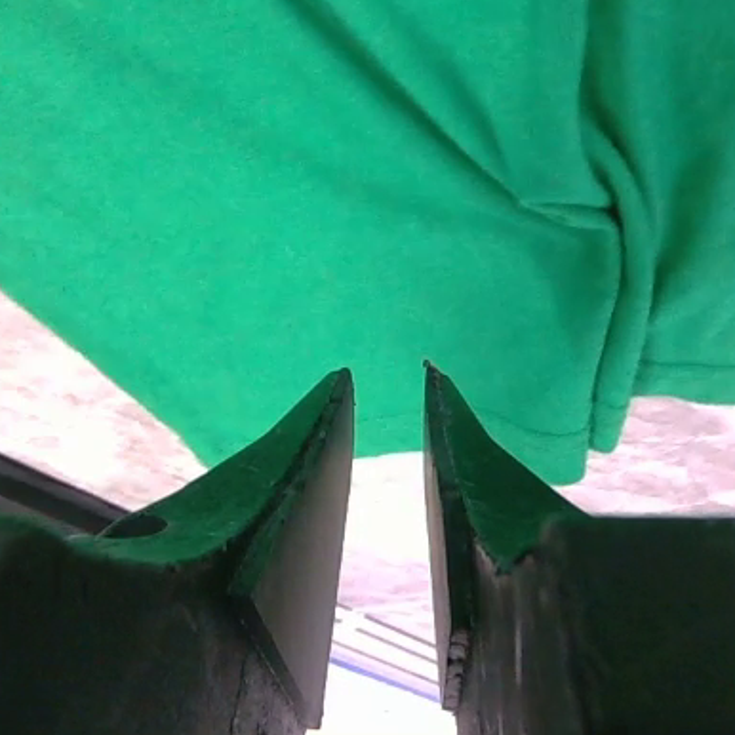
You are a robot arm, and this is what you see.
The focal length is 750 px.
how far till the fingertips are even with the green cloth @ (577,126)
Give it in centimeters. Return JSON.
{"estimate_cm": 5.8}
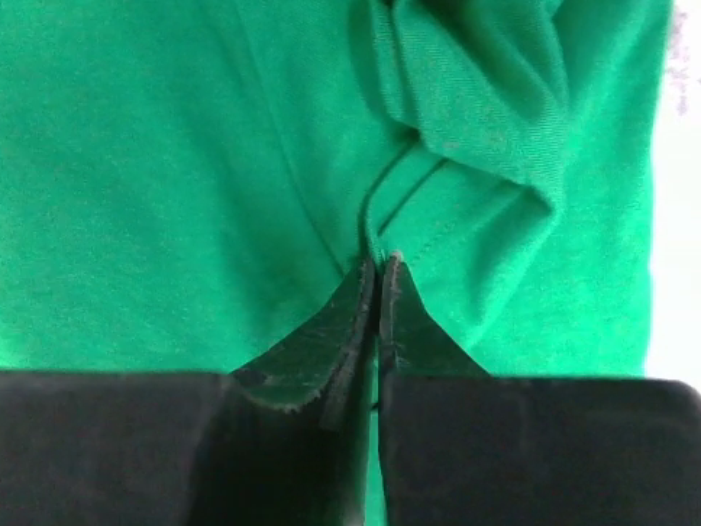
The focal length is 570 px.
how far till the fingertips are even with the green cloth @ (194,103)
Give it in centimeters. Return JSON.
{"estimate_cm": 1.9}
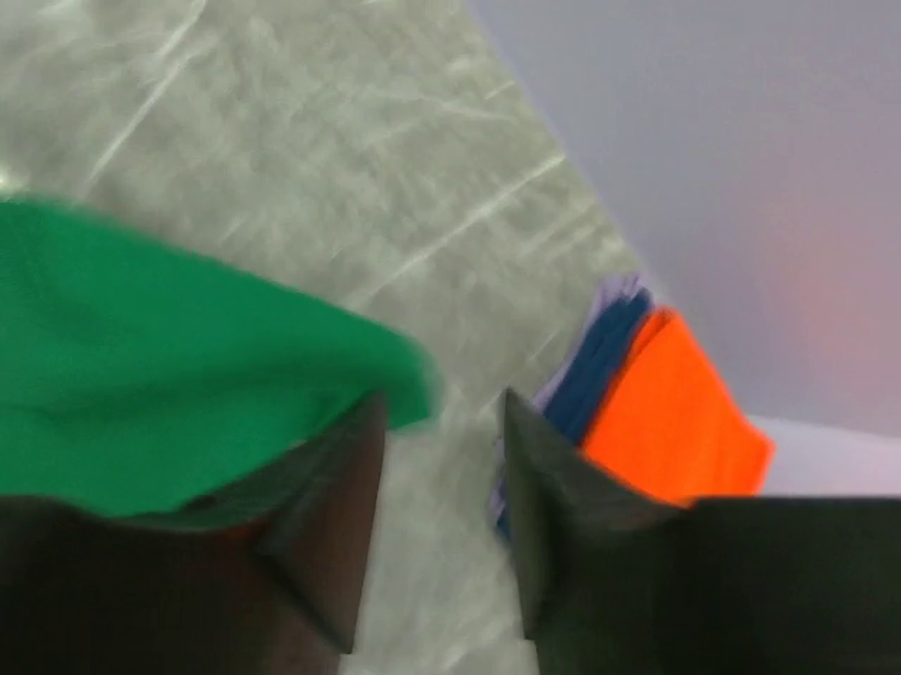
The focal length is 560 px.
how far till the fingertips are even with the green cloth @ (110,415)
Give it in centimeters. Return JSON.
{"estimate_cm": 6.1}
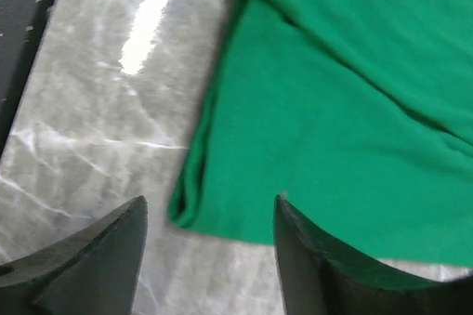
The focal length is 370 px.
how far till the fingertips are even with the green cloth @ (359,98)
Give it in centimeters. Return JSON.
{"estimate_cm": 9.0}
